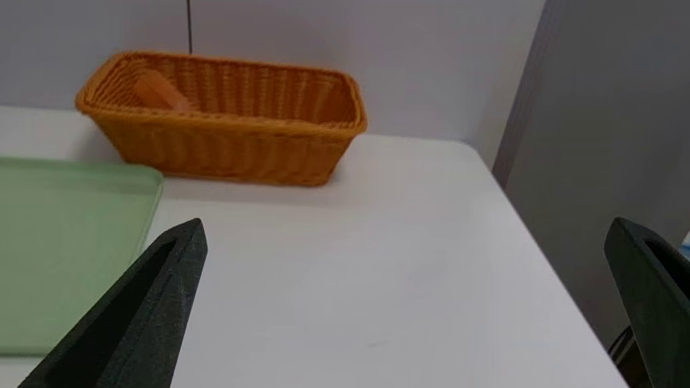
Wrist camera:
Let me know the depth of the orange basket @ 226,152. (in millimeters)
About 543 mm from the camera.
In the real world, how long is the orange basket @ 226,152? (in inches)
10.7 in.
